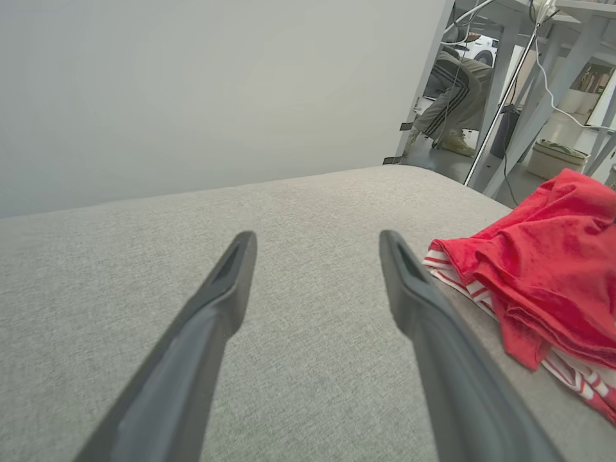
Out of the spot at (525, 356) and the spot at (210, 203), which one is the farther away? Looks like the spot at (210, 203).
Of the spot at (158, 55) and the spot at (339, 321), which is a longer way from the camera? The spot at (158, 55) is deeper.
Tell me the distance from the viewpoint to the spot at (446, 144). Roughly 197 cm from the viewpoint.
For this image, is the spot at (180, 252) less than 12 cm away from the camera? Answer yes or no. No
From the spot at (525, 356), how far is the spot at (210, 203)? Around 33 cm.
